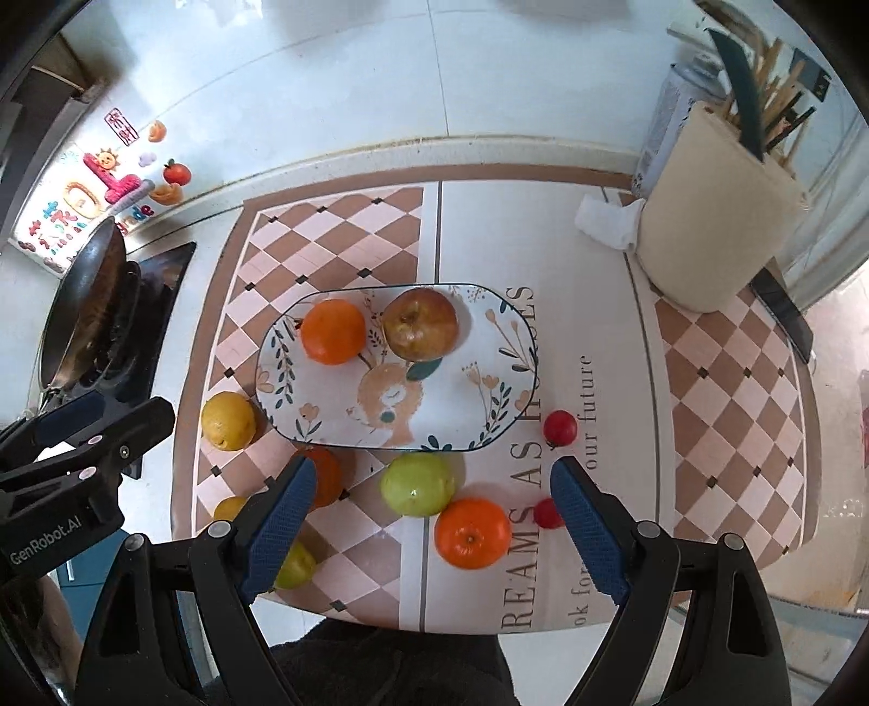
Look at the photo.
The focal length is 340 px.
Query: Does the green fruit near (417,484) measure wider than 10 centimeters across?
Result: No
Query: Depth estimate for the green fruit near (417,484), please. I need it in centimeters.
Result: 24.4 centimeters
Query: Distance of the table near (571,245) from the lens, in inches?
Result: 13.6 inches
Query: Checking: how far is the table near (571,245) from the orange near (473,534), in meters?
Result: 0.318 meters
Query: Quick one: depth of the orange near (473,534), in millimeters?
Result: 230 millimeters
